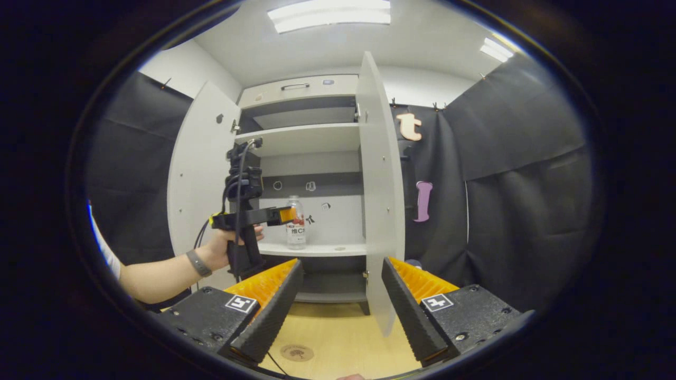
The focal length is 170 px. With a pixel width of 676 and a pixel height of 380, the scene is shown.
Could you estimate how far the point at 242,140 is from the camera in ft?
1.774

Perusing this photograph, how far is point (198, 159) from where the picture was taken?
34.3 centimetres

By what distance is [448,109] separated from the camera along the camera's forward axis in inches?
38.46

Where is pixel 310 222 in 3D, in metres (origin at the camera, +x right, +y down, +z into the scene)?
(-0.134, 0.157, 0.790)

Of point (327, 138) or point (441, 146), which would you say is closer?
point (327, 138)

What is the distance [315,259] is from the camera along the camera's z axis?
0.798 metres

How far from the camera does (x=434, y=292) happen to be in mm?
78

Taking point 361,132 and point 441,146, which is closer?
point 361,132

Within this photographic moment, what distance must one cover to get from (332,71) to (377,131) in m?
0.500

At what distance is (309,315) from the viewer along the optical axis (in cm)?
50.1

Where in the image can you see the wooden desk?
[338,338]

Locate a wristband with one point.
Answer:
[198, 262]

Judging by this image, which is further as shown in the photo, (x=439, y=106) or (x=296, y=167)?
(x=439, y=106)

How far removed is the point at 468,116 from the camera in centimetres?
79.3

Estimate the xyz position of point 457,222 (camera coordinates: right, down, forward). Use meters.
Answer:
(0.835, 0.228, 0.975)

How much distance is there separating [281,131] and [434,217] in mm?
1065

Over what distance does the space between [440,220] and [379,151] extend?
3.209 ft

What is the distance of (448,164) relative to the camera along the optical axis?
3.296 ft

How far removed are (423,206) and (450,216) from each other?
9.30 inches

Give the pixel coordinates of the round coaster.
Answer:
(297, 352)
